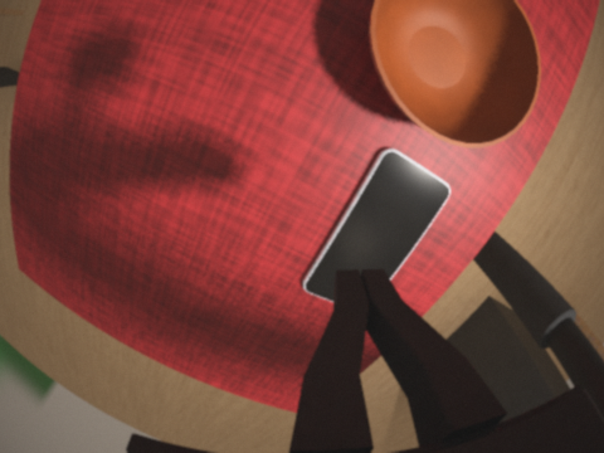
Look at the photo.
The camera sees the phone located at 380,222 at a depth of 0.236 metres.
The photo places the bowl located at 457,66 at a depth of 0.177 metres.
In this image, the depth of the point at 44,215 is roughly 0.253 metres.
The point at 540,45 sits 0.157 metres from the camera.
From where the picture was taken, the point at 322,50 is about 0.184 metres away.
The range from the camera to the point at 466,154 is 0.213 metres.
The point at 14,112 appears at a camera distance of 0.190 metres.
